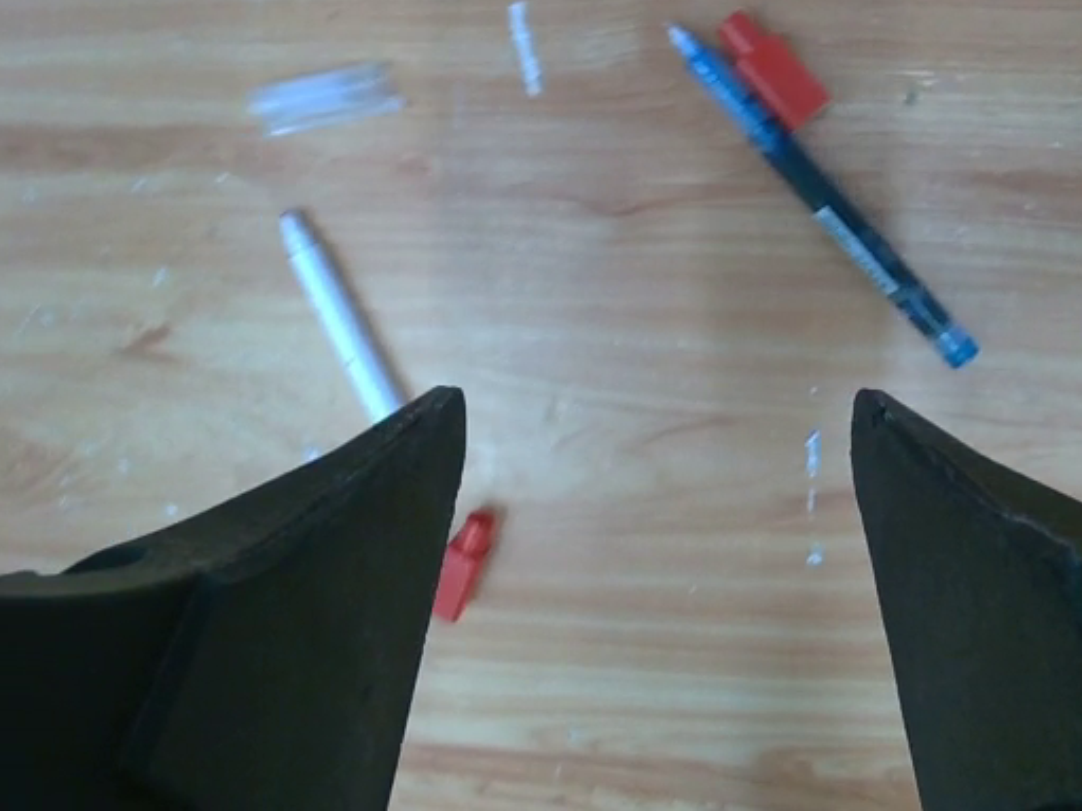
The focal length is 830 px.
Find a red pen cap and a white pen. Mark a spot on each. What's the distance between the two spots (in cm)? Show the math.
Red pen cap: at (769, 68), depth ≈ 21.4 cm
White pen: at (327, 293), depth ≈ 24.7 cm
Offset across the image ≈ 14.1 cm
Depth offset = 24.7 − 21.4 = 3.3 cm
Distance = √(offset across the image² + depth offset²) = √(14.1² + 3.3²) = 14.5 cm
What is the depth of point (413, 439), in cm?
12.1
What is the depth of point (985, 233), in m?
0.223
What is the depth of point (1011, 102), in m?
0.217
